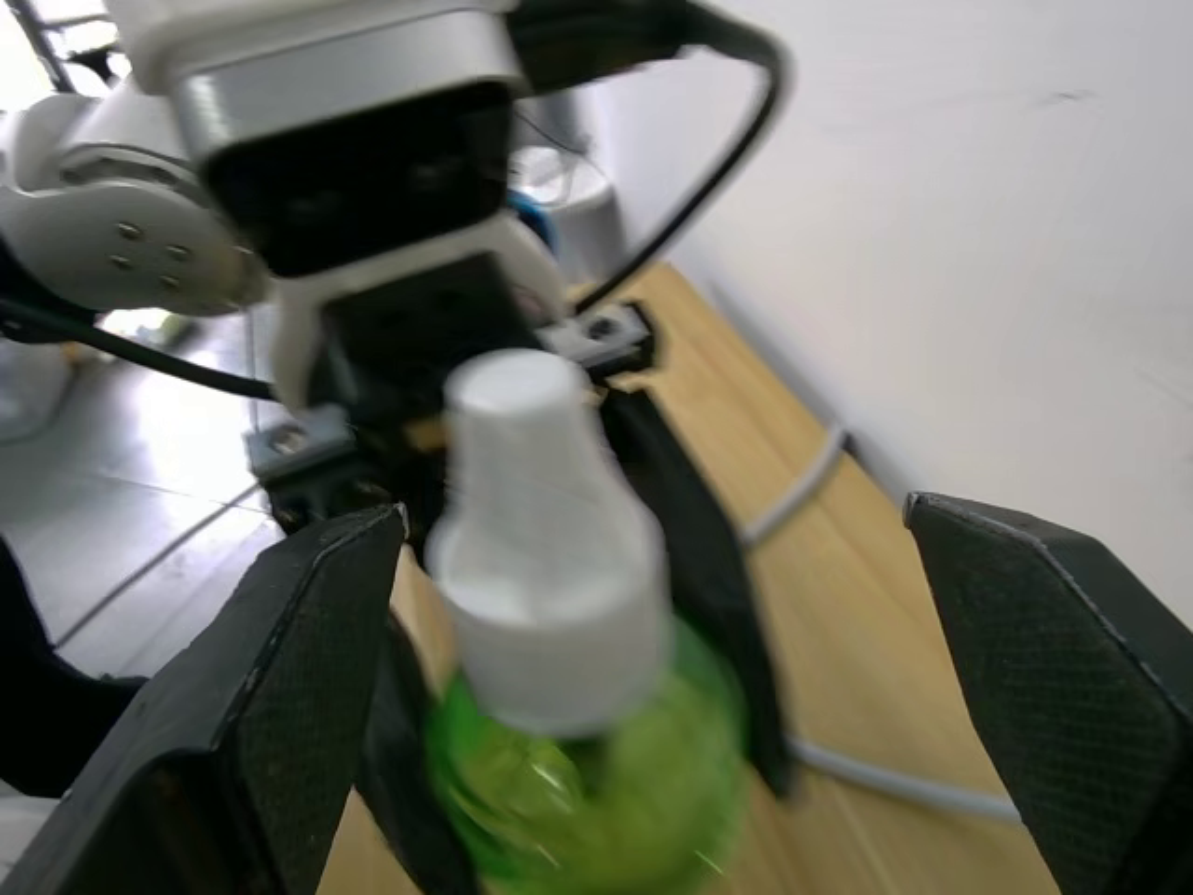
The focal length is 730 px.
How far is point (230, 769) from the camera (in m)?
0.057
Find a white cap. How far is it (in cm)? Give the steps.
Position in the image: (545, 550)
Edge pixels: (479, 359), (605, 728)
Size in pixels = sqrt((605 - 479)^2 + (728 - 359)^2) = 390 px
Physical size: about 4.8 cm
Depth = focal length * physical size / size in pixels = 730 * 4.8 / 390 = 9.0 cm
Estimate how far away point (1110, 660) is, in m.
0.064
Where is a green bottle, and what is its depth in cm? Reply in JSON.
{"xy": [586, 744], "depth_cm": 9.3}
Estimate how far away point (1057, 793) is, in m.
0.070
